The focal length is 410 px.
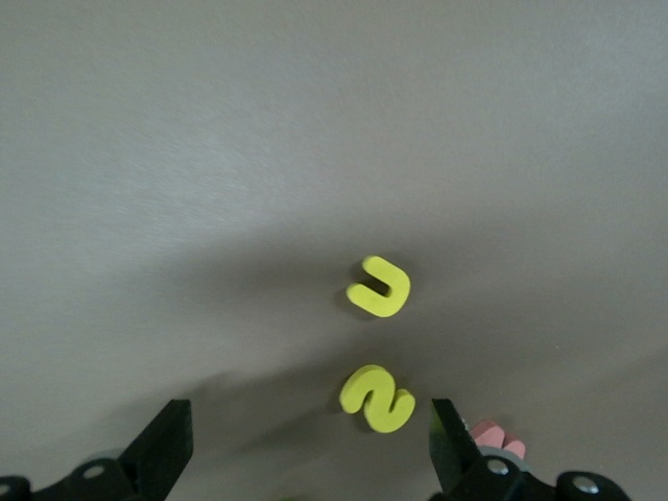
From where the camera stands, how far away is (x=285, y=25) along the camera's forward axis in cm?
17.3

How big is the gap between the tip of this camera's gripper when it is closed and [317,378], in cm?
2.2

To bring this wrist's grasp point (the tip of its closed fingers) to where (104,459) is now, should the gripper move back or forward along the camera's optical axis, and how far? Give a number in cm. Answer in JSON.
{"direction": "back", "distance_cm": 5.6}

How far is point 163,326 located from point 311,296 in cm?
6.5

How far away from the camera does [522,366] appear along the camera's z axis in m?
0.201

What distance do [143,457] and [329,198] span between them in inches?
4.65

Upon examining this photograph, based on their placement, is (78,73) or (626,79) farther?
(626,79)

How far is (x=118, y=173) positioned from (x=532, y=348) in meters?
0.208

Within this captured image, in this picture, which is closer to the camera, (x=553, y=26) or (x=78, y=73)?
(x=78, y=73)

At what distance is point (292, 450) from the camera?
0.185 m

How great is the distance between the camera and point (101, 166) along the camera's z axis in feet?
0.540

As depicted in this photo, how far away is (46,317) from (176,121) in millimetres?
97

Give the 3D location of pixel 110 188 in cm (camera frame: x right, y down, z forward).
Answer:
(-9.4, -2.8, 16.6)

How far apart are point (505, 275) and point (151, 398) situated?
17.2 cm

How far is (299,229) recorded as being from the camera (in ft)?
0.589

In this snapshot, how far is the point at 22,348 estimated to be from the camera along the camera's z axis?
0.164 metres

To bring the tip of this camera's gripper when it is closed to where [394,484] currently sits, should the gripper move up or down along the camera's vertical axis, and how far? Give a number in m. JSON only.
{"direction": "down", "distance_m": 0.049}

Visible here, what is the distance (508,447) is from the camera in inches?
7.74

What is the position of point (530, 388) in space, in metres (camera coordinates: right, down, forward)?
(0.098, 0.068, 0.203)

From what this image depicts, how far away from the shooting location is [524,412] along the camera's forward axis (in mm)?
203

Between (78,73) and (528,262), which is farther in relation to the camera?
(528,262)

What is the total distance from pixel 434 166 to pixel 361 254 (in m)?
0.053

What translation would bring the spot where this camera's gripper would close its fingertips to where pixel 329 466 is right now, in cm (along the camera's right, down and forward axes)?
(0.7, 3.7, 2.4)

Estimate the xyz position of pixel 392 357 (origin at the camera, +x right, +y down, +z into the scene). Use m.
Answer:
(0.026, 0.048, 0.191)

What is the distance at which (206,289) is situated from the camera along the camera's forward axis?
0.174 m
